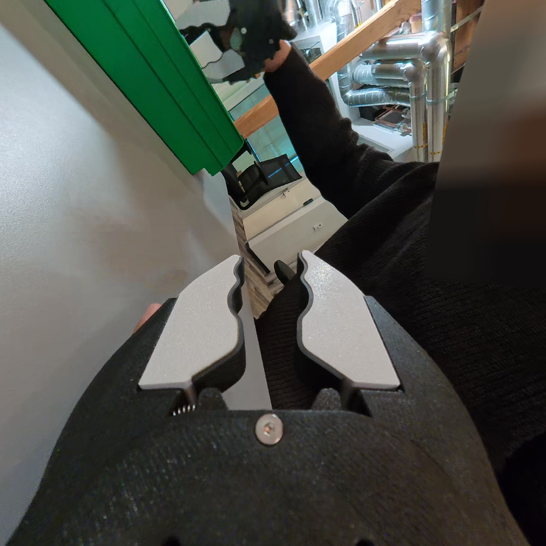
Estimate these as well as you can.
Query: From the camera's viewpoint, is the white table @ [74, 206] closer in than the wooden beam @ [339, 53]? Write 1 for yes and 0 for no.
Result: 1
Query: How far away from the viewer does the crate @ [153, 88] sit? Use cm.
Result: roughly 29.8 centimeters
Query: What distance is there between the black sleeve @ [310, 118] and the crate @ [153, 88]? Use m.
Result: roughly 0.264 meters
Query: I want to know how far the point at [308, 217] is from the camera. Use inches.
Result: roughly 128.0 inches
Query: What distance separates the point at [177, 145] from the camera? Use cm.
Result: roughly 34.6 centimeters
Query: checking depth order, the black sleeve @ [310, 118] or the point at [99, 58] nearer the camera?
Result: the point at [99, 58]
